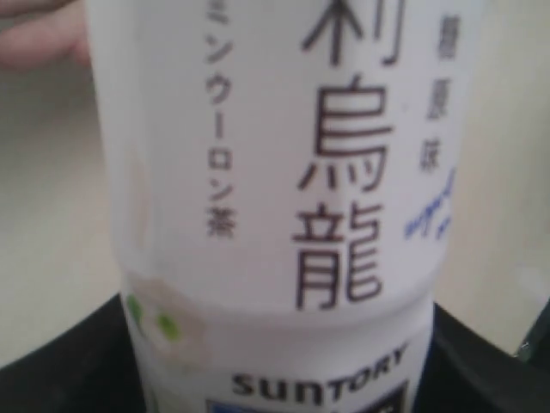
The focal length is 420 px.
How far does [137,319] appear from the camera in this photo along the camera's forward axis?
0.071m

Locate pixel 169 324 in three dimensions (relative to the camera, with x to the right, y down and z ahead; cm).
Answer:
(-1.5, 2.0, 6.3)

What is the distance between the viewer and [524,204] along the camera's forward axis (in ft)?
1.048

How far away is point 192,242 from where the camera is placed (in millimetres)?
56

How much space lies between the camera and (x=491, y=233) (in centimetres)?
30.9

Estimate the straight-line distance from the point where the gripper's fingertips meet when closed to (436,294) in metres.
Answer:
0.208

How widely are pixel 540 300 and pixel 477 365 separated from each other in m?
0.300

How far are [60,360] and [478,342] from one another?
0.075 m

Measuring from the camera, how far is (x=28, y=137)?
218 millimetres

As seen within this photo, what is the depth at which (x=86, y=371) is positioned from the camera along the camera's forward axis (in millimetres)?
68

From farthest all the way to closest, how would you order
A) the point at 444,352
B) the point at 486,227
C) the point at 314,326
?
the point at 486,227, the point at 444,352, the point at 314,326

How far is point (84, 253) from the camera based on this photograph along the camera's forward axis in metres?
0.222

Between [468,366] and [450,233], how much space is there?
243mm

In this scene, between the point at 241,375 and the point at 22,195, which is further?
the point at 22,195

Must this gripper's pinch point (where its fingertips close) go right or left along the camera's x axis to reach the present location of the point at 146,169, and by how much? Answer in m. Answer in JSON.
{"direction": "left", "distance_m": 0.019}

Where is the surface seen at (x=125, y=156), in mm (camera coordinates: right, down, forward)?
(-20, -4, 59)

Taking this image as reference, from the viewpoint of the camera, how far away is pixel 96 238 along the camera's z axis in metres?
0.225

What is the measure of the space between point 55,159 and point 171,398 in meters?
0.187

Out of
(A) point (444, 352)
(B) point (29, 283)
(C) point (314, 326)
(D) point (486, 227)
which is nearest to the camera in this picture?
(C) point (314, 326)

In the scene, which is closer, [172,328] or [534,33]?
[172,328]

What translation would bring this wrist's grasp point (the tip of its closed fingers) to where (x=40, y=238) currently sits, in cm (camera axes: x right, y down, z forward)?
(-12.0, -0.6, 9.7)

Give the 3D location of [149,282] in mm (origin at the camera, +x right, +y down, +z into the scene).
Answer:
(-18, 14, 63)

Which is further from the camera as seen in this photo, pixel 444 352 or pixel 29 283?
pixel 29 283

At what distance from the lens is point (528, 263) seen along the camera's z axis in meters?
0.318

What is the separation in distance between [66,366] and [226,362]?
0.029 m

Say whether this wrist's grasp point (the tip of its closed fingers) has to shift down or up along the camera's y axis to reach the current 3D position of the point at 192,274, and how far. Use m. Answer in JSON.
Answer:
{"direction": "up", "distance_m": 0.020}

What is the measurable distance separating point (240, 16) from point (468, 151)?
29.7cm
